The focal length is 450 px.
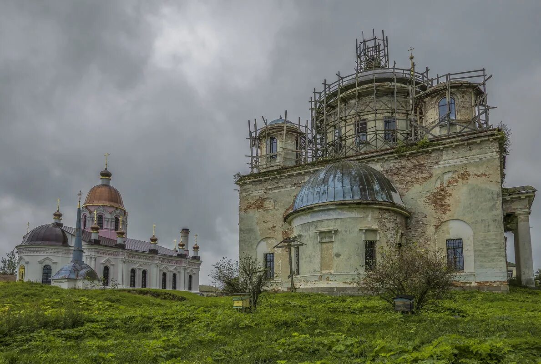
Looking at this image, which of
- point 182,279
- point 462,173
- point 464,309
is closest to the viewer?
point 464,309

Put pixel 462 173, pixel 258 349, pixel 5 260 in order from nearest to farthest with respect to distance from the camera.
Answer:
pixel 258 349 → pixel 462 173 → pixel 5 260

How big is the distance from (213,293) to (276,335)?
30.9 metres

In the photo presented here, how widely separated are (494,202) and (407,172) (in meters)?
4.30

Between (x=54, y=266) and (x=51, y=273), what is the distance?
1.95 ft

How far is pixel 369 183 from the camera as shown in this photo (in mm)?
20234

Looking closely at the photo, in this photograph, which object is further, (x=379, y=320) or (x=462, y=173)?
(x=462, y=173)

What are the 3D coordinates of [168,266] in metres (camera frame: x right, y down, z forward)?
(-10.71, 8.90, 47.34)

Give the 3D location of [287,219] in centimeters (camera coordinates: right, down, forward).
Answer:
(83, 185, 2231)

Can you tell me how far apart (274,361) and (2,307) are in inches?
447

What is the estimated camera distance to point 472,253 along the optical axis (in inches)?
806

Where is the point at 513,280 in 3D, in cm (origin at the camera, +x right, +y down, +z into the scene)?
(1325, 535, 2452)

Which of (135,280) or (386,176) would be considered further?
(135,280)

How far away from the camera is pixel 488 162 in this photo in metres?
20.8

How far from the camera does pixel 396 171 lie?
23250 millimetres

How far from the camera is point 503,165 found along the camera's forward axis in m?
25.0

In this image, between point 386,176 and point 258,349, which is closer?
point 258,349

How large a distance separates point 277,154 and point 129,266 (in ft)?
66.8

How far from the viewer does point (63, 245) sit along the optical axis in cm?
3788

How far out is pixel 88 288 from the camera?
25188mm

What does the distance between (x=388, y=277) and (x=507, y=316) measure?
2944 mm

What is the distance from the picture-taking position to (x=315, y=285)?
19.5 meters

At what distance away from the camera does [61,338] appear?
27.6 feet
